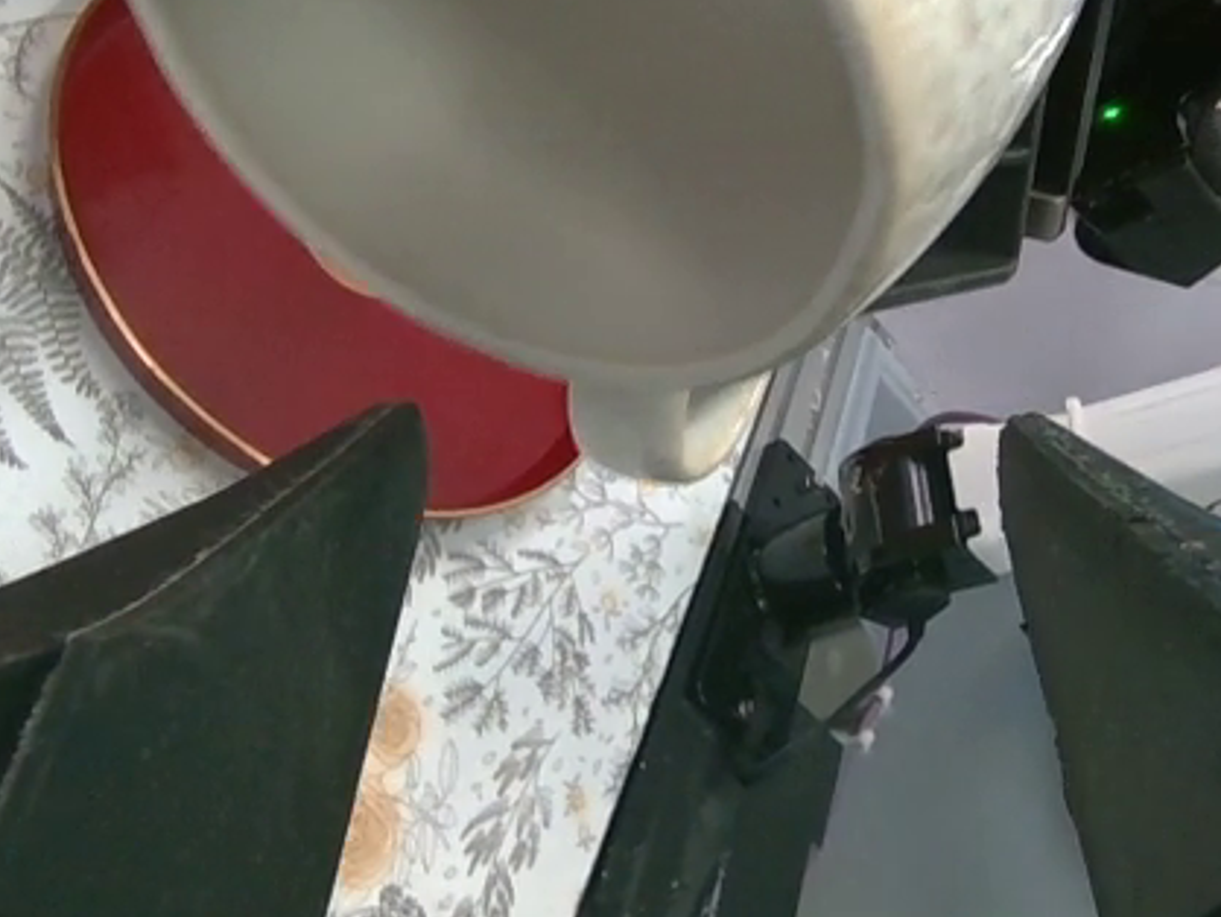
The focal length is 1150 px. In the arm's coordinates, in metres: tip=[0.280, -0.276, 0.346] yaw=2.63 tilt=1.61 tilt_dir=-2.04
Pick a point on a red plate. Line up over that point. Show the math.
Red plate: at (220, 311)
Spot straight below the gripper: (708, 429)
Offset right in the picture ≈ 0.019 m, after correcting for the viewing angle (in raw pixels, the point is left of the landing spot)
Offset up in the picture ≈ 0.230 m
Picture right, in the arm's axes = (cos(yaw), sin(yaw)) = (cos(2.63), sin(2.63)) = (-0.872, 0.490)
Picture up, in the arm's axes = (-sin(yaw), cos(yaw)) = (-0.490, -0.872)
Move = offset right × picture right + offset up × picture up = 0.019 × (-0.872, 0.490) + 0.230 × (-0.490, -0.872) = (-0.129, -0.191) m
New position = tip + move = (0.280, -0.276) + (-0.129, -0.191) = (0.151, -0.467) m
Distance to move = √((-0.129)² + (-0.191)²) = 0.230 m
Lined up before moving (within 0.02 m)? 0.230 ≥ 0.02, so no
